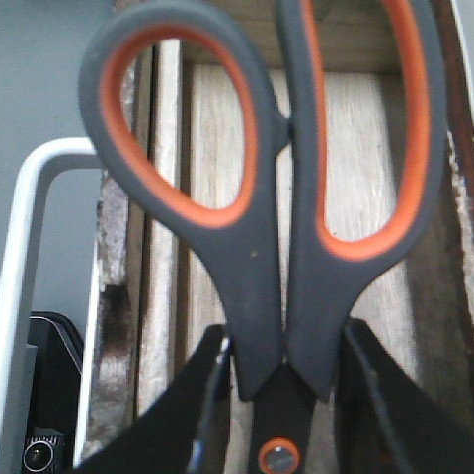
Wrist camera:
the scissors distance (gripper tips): 0.016 m
